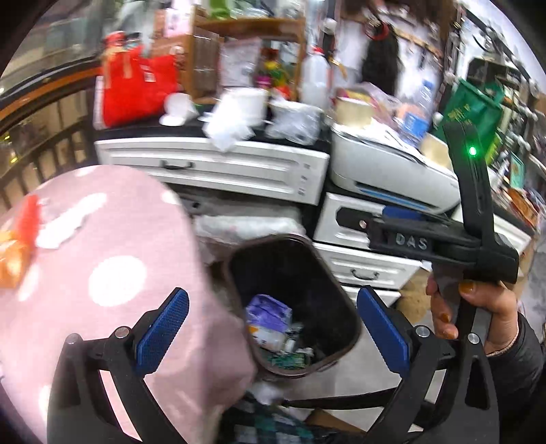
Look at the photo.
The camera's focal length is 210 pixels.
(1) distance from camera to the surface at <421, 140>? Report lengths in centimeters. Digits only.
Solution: 41.2
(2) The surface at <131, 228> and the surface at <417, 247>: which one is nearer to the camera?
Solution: surface at <417, 247>
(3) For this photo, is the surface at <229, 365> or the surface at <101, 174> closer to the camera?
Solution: surface at <229, 365>
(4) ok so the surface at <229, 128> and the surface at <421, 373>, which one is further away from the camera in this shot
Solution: surface at <229, 128>
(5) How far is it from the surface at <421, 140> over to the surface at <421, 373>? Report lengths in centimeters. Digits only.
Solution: 57.6
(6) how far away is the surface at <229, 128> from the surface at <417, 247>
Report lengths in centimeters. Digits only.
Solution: 45.7
